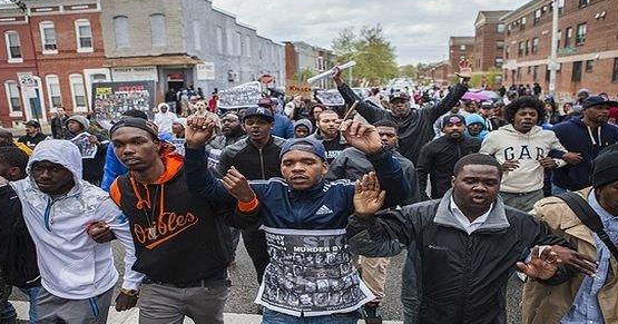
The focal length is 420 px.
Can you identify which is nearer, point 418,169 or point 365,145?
point 365,145

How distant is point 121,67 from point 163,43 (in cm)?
290

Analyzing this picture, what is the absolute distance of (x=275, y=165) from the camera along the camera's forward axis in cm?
424

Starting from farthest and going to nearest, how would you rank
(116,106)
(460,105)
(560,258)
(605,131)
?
(116,106) > (460,105) > (605,131) > (560,258)

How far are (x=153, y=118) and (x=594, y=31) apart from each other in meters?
28.1

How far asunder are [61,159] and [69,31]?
27918 millimetres

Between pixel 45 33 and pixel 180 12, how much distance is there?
9165mm

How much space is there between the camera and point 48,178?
106 inches

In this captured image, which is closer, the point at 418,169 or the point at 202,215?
the point at 202,215

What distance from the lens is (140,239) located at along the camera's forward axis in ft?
8.85

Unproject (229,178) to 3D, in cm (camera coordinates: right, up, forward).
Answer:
(-44, -9, 234)

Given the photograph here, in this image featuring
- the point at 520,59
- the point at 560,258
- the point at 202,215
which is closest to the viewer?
the point at 560,258

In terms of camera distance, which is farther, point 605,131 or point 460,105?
point 460,105

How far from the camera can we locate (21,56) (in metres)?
27.2

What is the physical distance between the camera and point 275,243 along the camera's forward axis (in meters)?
2.45

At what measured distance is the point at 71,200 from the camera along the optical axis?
2785mm

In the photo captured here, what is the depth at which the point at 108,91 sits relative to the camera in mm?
13700

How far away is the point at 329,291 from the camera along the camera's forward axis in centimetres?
236

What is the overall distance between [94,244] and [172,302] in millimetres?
684

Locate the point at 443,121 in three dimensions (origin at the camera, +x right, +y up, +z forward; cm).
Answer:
(170, 51, 533)

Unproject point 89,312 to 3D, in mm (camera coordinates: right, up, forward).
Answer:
(-1461, -1002, 2794)

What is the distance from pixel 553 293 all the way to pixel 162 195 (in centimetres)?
248

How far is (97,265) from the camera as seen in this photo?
289cm
